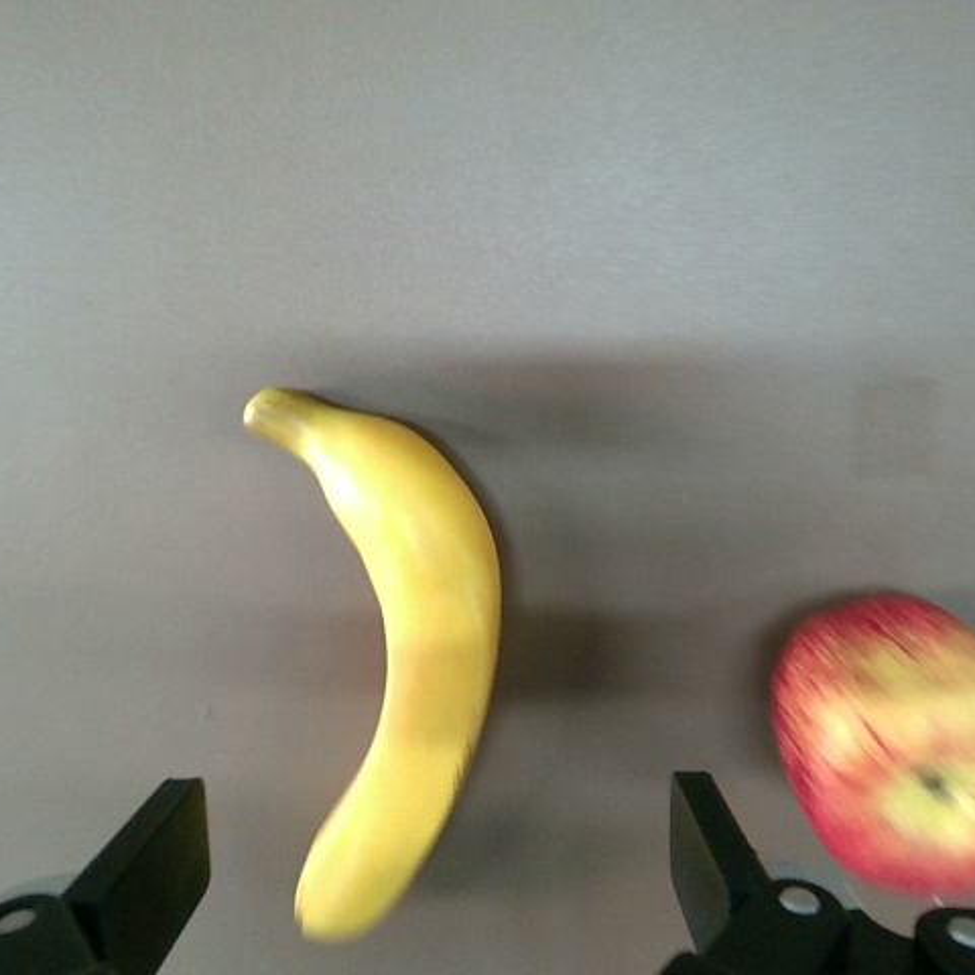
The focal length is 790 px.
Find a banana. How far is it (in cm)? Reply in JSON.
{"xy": [413, 518], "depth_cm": 23.0}
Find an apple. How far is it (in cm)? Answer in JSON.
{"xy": [923, 756], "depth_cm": 19.6}
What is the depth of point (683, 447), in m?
0.244
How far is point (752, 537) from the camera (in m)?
0.248
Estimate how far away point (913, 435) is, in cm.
23.4
